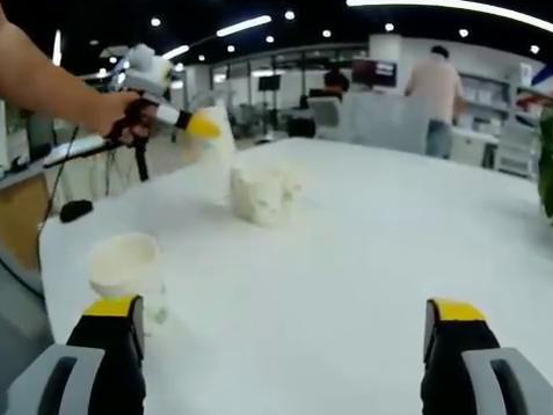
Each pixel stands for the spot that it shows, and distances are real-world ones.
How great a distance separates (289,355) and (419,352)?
0.413 feet

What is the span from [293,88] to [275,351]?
6123 mm

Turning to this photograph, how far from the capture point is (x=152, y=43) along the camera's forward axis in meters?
4.14

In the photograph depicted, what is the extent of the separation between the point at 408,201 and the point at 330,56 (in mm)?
5693

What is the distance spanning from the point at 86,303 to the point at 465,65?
556.8 centimetres

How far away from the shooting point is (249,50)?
16.787ft

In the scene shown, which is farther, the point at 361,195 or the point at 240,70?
the point at 240,70

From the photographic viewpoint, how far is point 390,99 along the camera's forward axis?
96.7 centimetres

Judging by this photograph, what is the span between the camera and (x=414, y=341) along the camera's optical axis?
191 mm

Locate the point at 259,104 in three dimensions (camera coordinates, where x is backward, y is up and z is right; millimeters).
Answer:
(-5658, 2511, -433)

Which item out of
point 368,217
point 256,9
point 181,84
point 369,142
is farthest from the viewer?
point 181,84

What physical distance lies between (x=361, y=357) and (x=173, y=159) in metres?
4.77

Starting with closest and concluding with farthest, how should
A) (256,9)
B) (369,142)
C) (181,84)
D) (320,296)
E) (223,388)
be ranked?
(223,388)
(320,296)
(369,142)
(256,9)
(181,84)

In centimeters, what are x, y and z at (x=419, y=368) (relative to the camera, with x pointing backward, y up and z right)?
(-16.2, -15.0, 12.9)

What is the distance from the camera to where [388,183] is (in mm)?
607

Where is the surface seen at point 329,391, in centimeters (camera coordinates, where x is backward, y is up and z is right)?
(-15.9, -15.3, 4.3)

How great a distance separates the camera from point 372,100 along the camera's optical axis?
1.02 m

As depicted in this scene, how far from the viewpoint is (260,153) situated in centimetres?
94.0

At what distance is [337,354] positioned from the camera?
194 millimetres

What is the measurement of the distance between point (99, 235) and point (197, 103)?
588.7cm

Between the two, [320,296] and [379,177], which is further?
[379,177]

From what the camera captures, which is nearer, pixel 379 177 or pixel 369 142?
pixel 379 177

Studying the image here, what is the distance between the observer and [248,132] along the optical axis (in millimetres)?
5882
